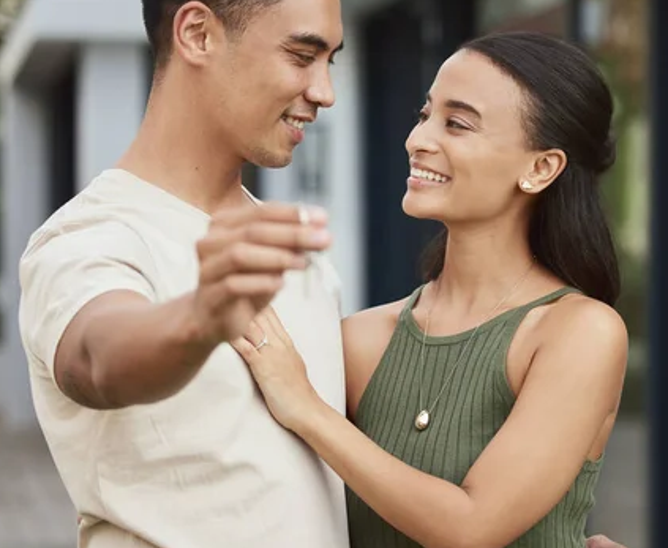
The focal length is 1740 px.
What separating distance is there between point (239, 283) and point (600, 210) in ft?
3.67

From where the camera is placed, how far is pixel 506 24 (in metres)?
7.16

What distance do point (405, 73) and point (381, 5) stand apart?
427 mm

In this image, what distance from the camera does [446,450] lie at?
7.54ft

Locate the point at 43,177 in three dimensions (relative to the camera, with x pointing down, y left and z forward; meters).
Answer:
(-0.74, 2.22, 13.29)

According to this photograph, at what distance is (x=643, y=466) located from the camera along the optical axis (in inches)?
220

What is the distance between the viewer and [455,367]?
2.38 meters

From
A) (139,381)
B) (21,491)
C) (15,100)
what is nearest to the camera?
(139,381)

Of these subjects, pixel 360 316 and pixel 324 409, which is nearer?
pixel 324 409

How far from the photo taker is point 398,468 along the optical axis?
7.03 feet

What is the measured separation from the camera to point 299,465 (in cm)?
211

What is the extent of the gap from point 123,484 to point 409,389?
53cm

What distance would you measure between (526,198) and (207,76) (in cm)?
55

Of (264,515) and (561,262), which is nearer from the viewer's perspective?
(264,515)

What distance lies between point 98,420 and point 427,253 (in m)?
0.80

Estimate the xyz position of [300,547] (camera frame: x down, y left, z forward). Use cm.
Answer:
(33, 4, 208)

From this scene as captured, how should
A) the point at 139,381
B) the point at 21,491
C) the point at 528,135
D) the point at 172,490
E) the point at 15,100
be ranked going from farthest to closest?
the point at 15,100 → the point at 21,491 → the point at 528,135 → the point at 172,490 → the point at 139,381

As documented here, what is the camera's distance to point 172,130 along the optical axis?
220 cm

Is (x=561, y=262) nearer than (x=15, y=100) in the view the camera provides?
Yes

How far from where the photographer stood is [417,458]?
2315 millimetres

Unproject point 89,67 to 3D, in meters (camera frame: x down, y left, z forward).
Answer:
(-1.21, 1.43, 10.17)

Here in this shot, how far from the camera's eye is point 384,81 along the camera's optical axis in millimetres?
9195

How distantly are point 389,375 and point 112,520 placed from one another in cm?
55
